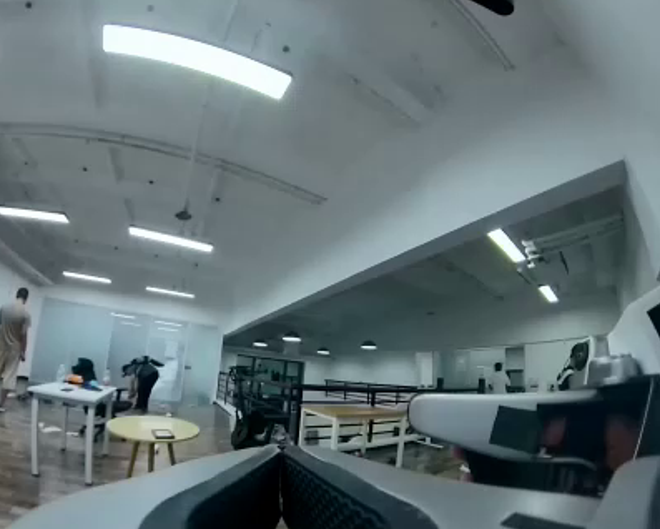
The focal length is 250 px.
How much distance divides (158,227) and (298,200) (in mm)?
2895

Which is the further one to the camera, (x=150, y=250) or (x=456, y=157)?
(x=150, y=250)

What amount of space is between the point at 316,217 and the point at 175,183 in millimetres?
2148

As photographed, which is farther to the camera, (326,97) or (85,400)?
(326,97)

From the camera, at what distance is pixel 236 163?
2901 mm

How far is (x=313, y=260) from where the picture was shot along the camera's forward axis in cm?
336.8

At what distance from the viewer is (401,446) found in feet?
9.06

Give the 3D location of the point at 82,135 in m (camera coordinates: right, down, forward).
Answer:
(-2.509, -1.589, 1.885)

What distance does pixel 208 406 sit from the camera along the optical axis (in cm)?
535.8

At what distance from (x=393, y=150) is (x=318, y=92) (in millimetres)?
901

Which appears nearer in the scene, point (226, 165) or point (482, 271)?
point (226, 165)

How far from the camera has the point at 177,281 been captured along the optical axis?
19.660ft

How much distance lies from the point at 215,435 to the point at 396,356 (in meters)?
5.46

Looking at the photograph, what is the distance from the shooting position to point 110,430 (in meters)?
0.85

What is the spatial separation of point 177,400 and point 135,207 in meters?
4.68

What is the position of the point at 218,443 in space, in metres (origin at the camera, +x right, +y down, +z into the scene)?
(-1.550, 2.548, 2.776)

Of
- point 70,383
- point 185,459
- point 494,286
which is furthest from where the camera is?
point 494,286

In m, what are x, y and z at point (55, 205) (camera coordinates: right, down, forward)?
(-4.970, -1.481, 3.145)

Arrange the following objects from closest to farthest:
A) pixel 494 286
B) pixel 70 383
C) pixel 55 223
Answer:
pixel 70 383 → pixel 55 223 → pixel 494 286

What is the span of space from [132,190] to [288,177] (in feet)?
8.31

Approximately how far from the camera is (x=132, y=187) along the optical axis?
323.5 centimetres

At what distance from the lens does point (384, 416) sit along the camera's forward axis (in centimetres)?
263.6

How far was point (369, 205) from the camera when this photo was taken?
267.6 cm
